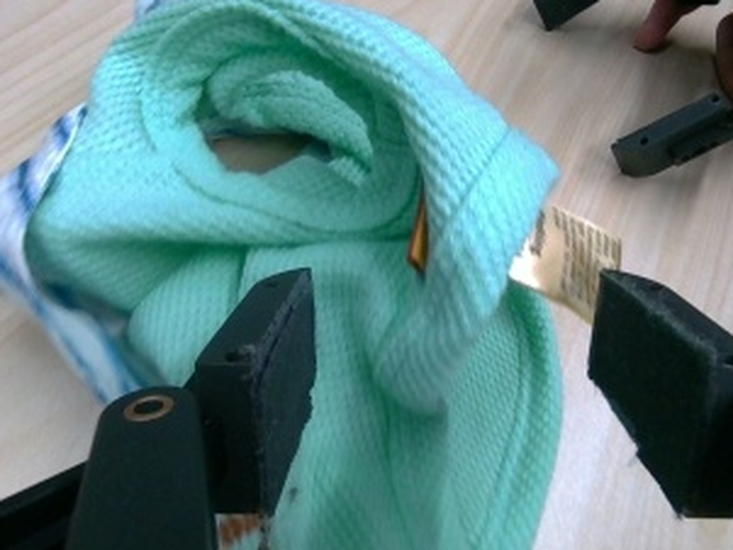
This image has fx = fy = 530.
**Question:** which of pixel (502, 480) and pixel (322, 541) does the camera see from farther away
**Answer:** pixel (502, 480)

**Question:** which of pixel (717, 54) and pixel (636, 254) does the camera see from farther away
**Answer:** pixel (717, 54)

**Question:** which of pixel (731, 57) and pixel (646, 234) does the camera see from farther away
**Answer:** pixel (731, 57)

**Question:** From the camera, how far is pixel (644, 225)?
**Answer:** 0.200 metres

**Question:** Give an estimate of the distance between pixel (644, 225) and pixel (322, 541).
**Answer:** 0.164 metres

